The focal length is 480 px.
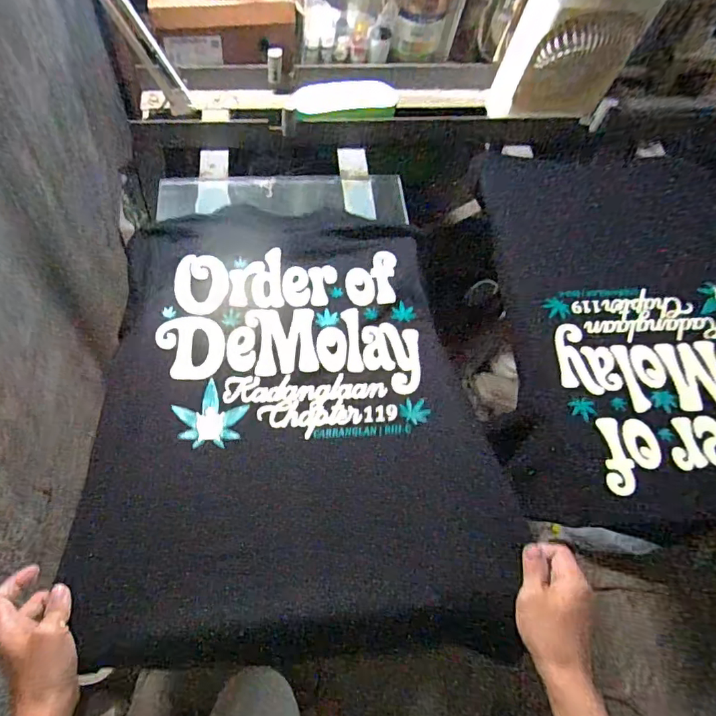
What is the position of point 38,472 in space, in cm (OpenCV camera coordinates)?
(-73.7, 26.3, 98.0)

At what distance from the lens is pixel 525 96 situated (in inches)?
37.45

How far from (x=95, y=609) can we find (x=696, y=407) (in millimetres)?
798

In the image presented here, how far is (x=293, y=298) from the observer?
0.713 metres

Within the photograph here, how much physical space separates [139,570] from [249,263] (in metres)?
0.459

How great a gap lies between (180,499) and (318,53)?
84.5 cm

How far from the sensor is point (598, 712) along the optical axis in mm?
408

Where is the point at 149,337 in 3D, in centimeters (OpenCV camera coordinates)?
(-29.3, -2.6, 63.3)

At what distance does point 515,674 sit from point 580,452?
0.291 metres

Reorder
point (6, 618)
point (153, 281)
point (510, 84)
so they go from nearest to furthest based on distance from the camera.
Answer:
point (6, 618)
point (153, 281)
point (510, 84)

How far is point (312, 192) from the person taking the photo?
2.731ft

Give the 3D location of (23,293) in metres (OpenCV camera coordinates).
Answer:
(-0.735, -0.140, 0.967)

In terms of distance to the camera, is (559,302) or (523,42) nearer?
(559,302)

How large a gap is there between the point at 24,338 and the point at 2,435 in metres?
0.222

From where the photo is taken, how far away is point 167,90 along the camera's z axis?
2.826 ft

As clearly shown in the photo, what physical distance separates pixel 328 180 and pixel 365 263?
20.1cm

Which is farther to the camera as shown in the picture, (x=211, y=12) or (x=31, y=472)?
(x=31, y=472)

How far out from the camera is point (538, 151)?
3.274 feet

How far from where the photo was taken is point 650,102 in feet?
3.304

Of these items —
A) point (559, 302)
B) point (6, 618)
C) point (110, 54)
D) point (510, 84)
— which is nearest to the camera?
point (6, 618)

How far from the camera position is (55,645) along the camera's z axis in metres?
0.359

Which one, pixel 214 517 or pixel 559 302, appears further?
pixel 559 302

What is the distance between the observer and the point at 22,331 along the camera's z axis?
0.946 m
